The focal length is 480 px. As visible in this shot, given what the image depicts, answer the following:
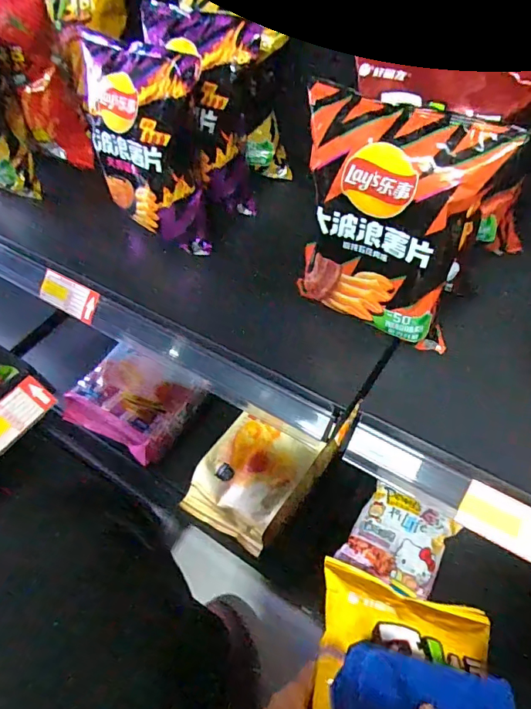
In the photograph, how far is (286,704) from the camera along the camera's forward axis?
33.8 centimetres

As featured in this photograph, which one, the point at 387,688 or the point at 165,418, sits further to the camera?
the point at 165,418

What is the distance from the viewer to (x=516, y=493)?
1.359ft

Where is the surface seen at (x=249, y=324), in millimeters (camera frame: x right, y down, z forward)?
(-23, -42, 685)

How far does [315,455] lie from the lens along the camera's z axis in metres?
0.693

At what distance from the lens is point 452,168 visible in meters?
0.341

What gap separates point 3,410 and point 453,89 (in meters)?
0.520

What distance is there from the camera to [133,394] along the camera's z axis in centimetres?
78.7

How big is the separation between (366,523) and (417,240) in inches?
16.23

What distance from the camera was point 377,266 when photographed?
1.392ft

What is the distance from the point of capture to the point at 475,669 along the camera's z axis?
14.43 inches

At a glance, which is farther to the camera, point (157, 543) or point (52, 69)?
point (157, 543)

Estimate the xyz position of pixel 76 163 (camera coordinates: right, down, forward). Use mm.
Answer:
(-284, -286, 720)

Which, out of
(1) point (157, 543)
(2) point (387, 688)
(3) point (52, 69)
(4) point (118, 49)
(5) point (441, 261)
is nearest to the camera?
(2) point (387, 688)

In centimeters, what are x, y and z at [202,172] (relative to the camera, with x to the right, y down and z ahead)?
(-7.4, -21.5, 56.9)

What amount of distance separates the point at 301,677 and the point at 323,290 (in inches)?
12.89

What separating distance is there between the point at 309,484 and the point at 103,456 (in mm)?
358

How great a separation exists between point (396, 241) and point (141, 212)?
0.311 metres

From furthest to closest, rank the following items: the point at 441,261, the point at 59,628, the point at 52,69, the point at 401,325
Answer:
the point at 59,628, the point at 52,69, the point at 401,325, the point at 441,261

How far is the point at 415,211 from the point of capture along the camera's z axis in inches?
14.51

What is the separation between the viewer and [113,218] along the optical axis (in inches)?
31.01

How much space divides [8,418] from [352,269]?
382 millimetres

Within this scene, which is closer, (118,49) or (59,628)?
(118,49)
